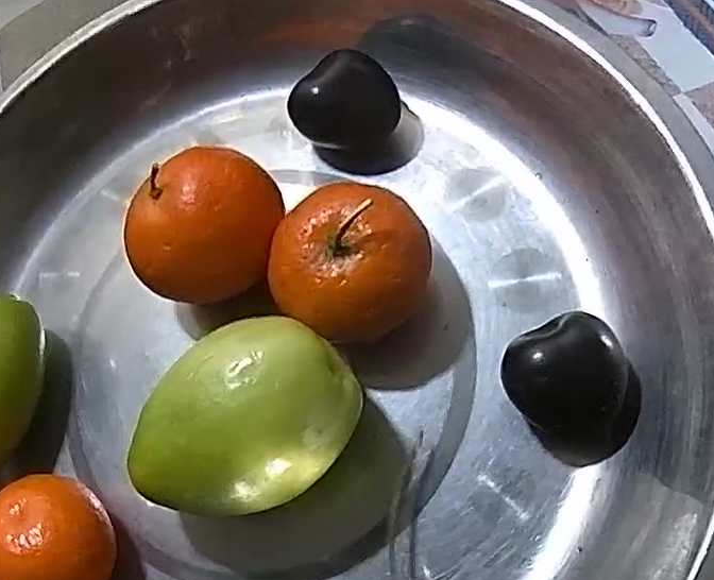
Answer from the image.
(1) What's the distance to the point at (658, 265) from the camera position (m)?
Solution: I'd say 0.138 m.
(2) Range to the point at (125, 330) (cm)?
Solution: It's 17.7 cm away.
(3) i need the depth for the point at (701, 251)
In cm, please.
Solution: The point at (701, 251) sits about 12.5 cm away.
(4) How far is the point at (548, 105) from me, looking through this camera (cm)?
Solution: 15.9 cm.
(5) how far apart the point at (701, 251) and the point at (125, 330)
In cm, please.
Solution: Around 14.9 cm, point to point.
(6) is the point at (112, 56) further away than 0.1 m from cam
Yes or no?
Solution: yes
